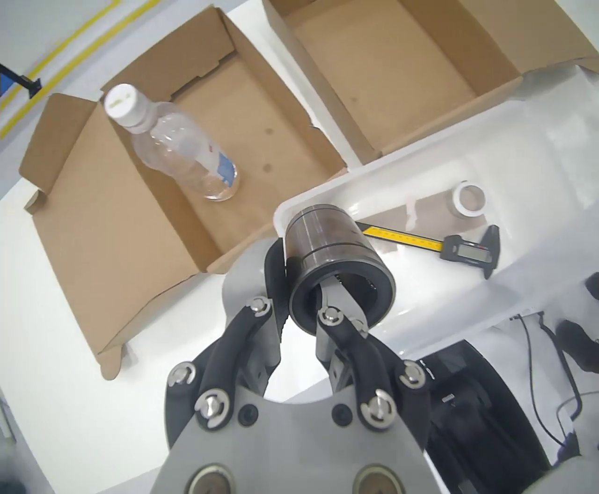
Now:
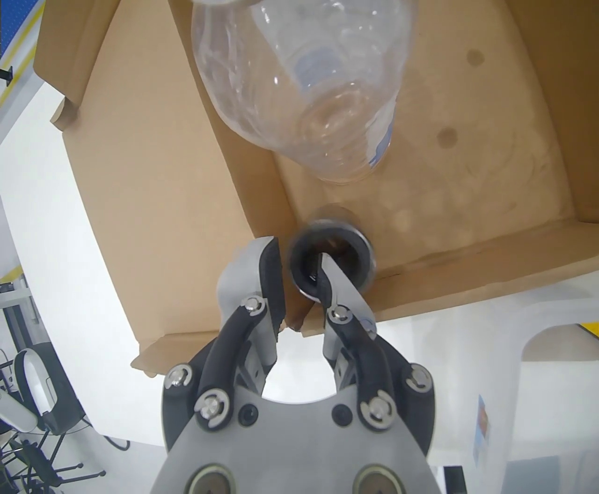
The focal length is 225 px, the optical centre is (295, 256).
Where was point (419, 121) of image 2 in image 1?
[252, 164]
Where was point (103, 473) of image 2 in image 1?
out of view
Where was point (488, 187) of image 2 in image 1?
[293, 184]
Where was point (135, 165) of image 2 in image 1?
[96, 218]
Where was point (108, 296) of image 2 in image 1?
[70, 336]
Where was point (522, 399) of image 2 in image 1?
hidden
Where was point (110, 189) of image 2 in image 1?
[75, 242]
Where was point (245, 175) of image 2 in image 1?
[165, 202]
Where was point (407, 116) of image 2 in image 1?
[247, 163]
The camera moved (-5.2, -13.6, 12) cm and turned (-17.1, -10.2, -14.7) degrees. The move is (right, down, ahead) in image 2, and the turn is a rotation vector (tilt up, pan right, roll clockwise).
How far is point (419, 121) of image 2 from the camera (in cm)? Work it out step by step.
Match in image 1: (252, 164)
Lens distortion: too large to triangulate
Depth ≈ 16.2 cm
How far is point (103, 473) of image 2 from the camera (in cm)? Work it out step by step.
Match in image 1: out of view, so can't triangulate
Depth ≈ 202.0 cm
